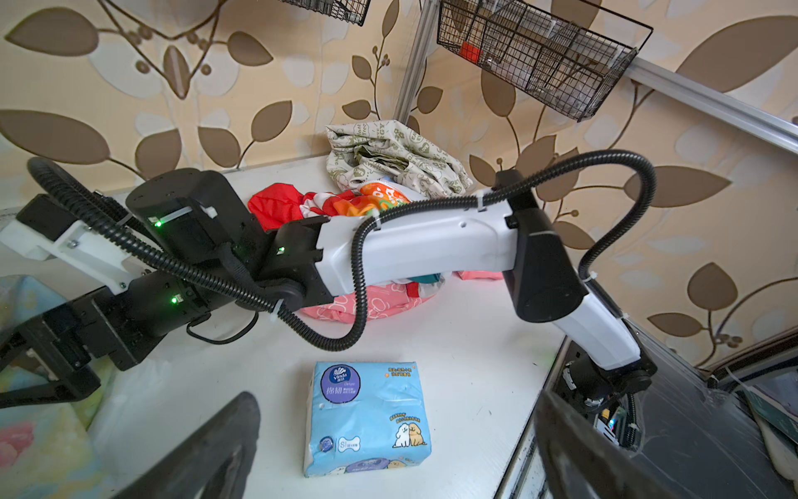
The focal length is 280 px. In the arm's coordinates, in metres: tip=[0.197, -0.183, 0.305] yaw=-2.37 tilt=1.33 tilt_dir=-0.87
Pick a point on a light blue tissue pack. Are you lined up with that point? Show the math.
Light blue tissue pack: at (367, 416)
Spot straight below the gripper: below the image
Gap right in the image ≈ 0.037 m
Gap up in the image ≈ 0.080 m
Image right, in the arm's axes = (cos(yaw), sin(yaw)) = (cos(-2.37), sin(-2.37)) = (-0.717, -0.697)
Image up, in the arm's axes = (-sin(yaw), cos(yaw)) = (0.697, -0.717)
Move = gap right * image right + gap up * image up = 0.037 * (-0.717, -0.697) + 0.080 * (0.697, -0.717) = (0.029, -0.083) m
New position = tip + move = (0.197, -0.183) + (0.029, -0.083) = (0.226, -0.266) m
Length of the move = sqrt(0.029^2 + (-0.083)^2) = 0.088 m
Lined up (within 0.02 m)? 0.088 >= 0.02, so no
